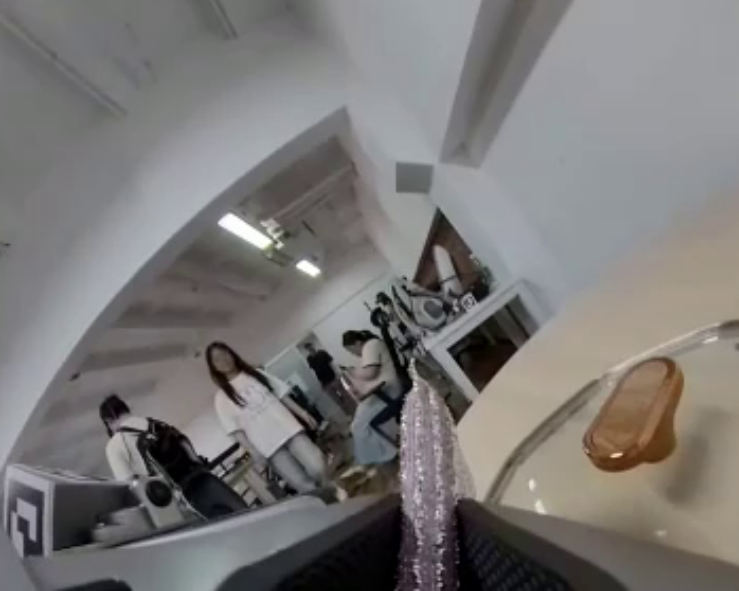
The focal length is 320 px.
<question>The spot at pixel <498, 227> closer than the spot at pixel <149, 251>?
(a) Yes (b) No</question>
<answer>a</answer>
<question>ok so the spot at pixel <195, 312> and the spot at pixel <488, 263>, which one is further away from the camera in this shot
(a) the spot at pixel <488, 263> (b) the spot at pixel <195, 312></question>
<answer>b</answer>
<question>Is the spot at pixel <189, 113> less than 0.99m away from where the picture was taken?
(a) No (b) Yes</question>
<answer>a</answer>
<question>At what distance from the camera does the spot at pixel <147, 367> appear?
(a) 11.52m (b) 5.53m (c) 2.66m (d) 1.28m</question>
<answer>b</answer>
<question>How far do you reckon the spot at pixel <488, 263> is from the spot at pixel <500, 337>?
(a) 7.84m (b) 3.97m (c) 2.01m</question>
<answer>c</answer>
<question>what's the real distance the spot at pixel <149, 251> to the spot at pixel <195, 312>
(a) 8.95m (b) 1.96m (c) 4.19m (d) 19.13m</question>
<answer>c</answer>
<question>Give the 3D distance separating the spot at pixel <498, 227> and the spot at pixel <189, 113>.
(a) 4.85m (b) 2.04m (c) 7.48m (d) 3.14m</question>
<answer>b</answer>
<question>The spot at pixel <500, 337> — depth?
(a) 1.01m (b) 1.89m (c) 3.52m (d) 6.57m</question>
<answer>c</answer>
